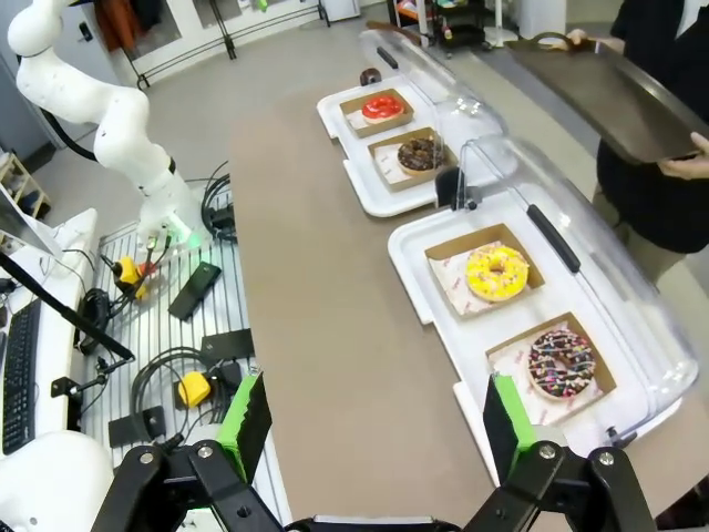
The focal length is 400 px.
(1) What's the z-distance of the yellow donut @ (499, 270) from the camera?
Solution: The camera is 59.3 centimetres from the yellow donut @ (499, 270).
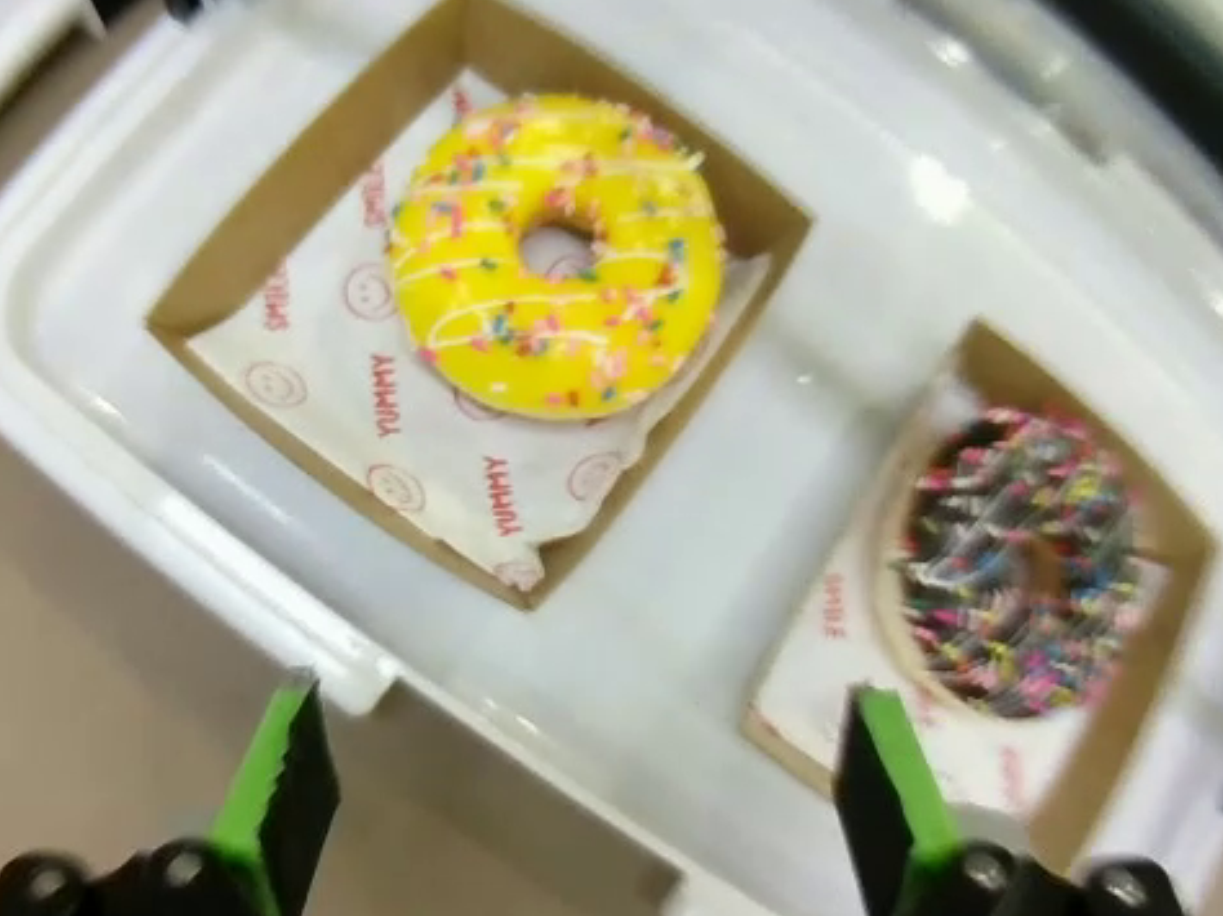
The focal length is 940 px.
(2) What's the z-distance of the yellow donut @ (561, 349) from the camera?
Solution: The camera is 23.9 centimetres from the yellow donut @ (561, 349).
